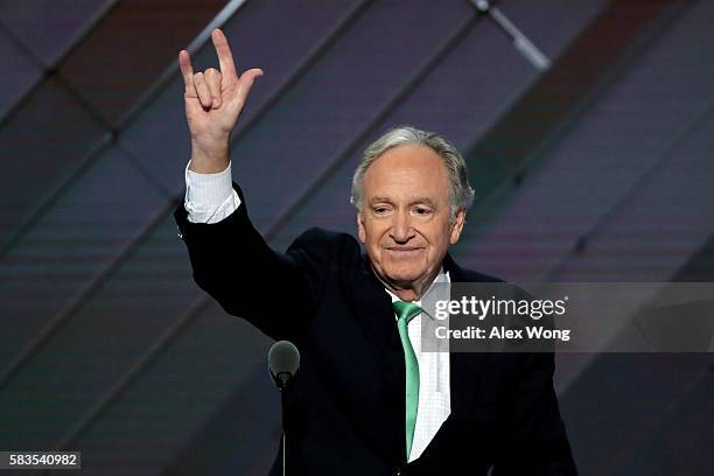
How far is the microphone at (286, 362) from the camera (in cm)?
953.8
